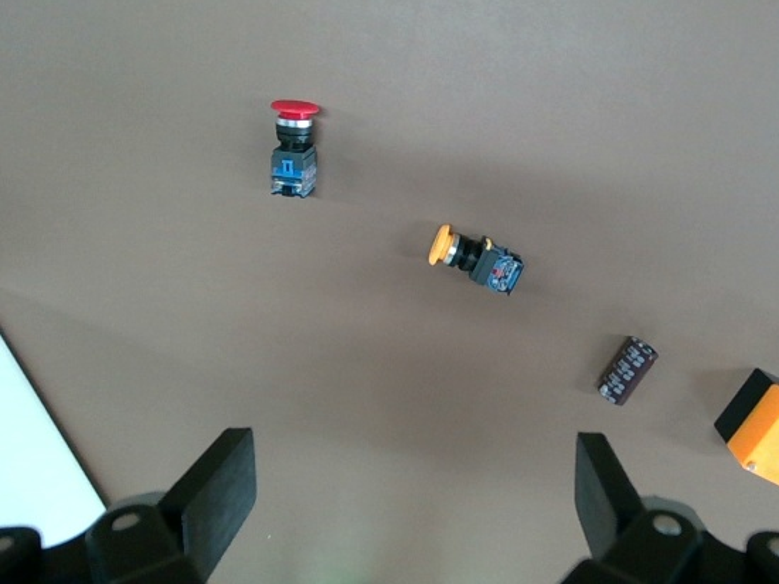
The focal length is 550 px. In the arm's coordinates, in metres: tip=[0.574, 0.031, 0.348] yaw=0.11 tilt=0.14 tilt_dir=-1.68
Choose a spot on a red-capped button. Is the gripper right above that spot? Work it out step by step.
Red-capped button: pixel (293, 109)
Where the gripper would land: (452, 215)
Offset right in the image ~ -0.126 m
Offset up in the image ~ 0.096 m
Image right, in the arm's axes = (cos(yaw), sin(yaw)) = (cos(0.11), sin(0.11)) = (0.994, 0.110)
Image up, in the arm's axes = (-sin(yaw), cos(yaw)) = (-0.110, 0.994)
Move = offset right * image right + offset up * image up = -0.126 * (0.994, 0.110) + 0.096 * (-0.110, 0.994) = (-0.136, 0.082) m
New position = tip + move = (0.574, 0.031) + (-0.136, 0.082) = (0.438, 0.113) m
Length of the move = sqrt((-0.136)**2 + 0.082**2) = 0.159 m
Lined up (within 0.02 m)? 0.159 >= 0.02, so no
